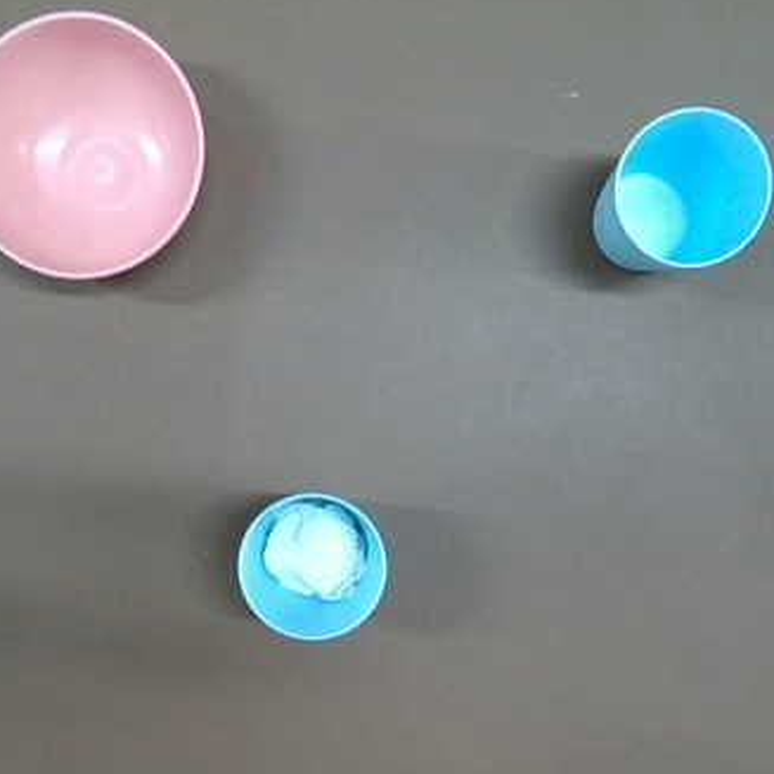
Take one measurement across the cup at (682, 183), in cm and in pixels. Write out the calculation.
Real span ~ 8.4 cm
Endpoints: (682, 110), (682, 268)
Apparent span = 268 - 110 = 158 px
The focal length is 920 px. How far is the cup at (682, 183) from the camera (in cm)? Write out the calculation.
Distance = focal length * real span / apparent span = 920 * 8.4 / 158 = 48.9 cm
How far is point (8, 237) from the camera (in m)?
0.489
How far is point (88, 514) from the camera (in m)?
0.549
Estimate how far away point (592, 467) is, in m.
0.537
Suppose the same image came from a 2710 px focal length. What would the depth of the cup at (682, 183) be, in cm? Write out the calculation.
Distance = focal length * real span / apparent span = 2710 * 8.4 / 158 = 144.1 cm
